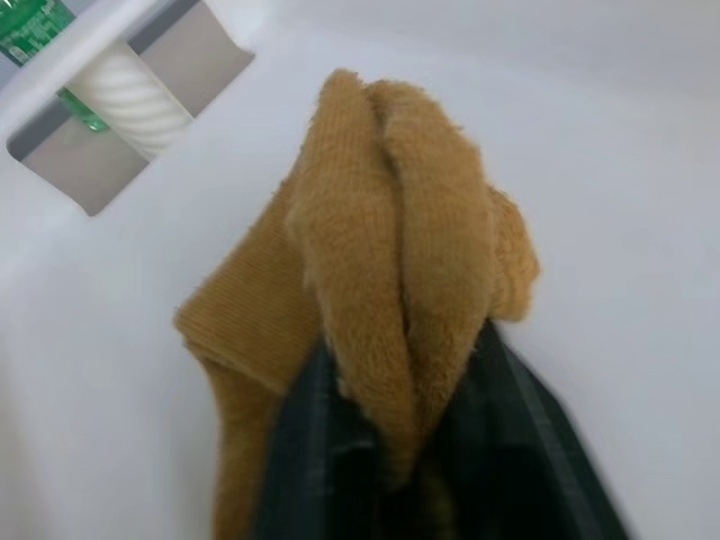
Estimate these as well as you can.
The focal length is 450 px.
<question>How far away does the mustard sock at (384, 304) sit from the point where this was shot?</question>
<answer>6.1 cm</answer>
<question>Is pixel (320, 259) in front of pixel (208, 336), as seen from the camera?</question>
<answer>yes</answer>
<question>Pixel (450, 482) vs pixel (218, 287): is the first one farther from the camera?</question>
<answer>no</answer>
